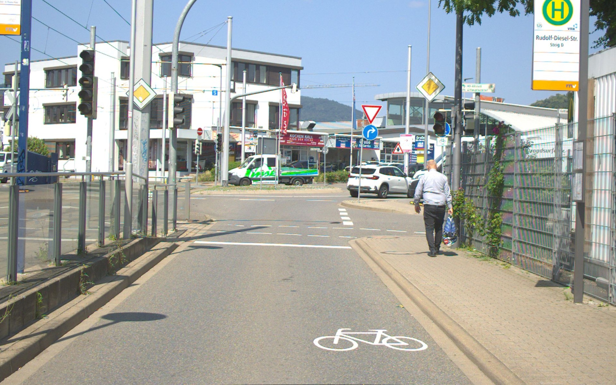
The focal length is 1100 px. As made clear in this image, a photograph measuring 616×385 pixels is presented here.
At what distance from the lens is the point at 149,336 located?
10.0 m

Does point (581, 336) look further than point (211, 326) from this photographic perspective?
No

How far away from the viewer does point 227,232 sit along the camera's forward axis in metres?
24.5

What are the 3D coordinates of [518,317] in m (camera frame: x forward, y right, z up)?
(10.92, 2.11, -1.27)

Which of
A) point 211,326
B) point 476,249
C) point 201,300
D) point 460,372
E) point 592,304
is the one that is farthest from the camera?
point 476,249

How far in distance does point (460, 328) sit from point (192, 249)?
32.8 feet

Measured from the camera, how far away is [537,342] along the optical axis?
937 centimetres

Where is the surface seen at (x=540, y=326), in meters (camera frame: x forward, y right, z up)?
(10.45, 2.23, -1.30)

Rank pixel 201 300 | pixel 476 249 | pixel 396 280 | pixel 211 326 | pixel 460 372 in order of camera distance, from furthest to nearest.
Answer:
pixel 476 249
pixel 396 280
pixel 201 300
pixel 211 326
pixel 460 372

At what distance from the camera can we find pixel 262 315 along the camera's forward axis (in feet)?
37.3

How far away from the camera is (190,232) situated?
23.9 metres

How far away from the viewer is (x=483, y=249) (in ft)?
65.9

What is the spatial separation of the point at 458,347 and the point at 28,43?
528 cm

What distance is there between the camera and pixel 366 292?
13.8 m

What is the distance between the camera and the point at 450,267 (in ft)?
54.8

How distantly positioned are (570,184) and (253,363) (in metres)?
6.90

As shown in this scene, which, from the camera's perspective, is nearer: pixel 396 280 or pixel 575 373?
pixel 575 373

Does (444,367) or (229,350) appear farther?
(229,350)

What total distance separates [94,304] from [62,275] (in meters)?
0.48

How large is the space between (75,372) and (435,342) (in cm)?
329

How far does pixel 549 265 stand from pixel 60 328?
30.7ft

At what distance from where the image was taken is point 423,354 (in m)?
9.17

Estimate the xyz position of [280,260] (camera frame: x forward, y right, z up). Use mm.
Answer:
(18211, -414, -1174)
